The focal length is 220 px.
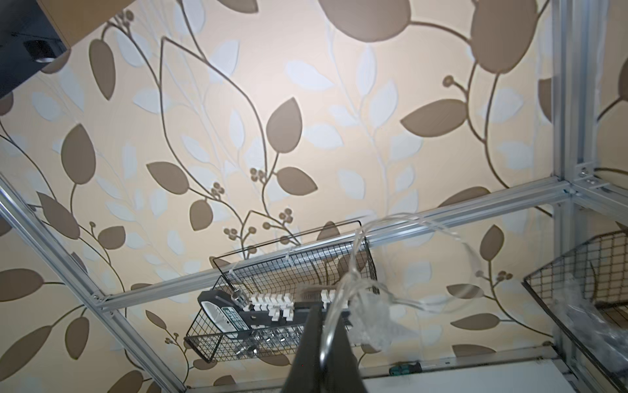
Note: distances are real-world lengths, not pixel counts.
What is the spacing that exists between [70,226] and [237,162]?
1.766ft

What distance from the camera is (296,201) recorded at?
48.9 centimetres

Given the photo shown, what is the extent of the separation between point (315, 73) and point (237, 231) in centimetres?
37.1

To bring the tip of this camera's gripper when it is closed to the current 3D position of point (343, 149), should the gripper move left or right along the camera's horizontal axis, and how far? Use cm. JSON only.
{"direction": "right", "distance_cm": 5.0}

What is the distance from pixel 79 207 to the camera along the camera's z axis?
56.8 cm

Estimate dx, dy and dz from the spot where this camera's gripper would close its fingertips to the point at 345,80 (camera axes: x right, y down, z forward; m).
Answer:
(0.048, -0.244, 0.310)

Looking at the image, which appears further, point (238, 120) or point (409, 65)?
point (238, 120)

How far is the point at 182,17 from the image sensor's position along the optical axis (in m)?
0.383

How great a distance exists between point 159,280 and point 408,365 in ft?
2.412

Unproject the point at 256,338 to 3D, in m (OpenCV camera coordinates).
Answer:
(-0.118, 0.256, 0.413)

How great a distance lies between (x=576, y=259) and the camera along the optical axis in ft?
1.372

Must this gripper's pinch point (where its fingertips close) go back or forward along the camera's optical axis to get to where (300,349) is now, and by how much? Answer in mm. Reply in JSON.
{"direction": "back", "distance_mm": 25}

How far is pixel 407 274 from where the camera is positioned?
529mm

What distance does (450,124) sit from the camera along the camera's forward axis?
411 mm

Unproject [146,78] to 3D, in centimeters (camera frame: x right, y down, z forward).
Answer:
(-33.8, -20.8, 42.8)

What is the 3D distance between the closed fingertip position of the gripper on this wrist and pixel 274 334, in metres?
0.368

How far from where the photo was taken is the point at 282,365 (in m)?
0.681

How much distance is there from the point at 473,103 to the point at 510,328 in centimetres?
53.1

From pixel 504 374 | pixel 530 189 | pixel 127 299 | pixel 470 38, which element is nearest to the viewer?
pixel 470 38

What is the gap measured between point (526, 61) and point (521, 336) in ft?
1.955

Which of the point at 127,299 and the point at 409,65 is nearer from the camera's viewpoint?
the point at 409,65

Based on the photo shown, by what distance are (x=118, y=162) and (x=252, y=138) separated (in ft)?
1.083

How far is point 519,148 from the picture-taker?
40.0 centimetres

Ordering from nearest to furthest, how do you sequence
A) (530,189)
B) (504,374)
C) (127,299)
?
1. (530,189)
2. (504,374)
3. (127,299)

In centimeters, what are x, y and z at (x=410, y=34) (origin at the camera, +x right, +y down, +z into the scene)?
(15.4, -24.7, 36.9)

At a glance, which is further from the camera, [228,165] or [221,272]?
[221,272]

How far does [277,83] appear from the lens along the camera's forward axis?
1.354ft
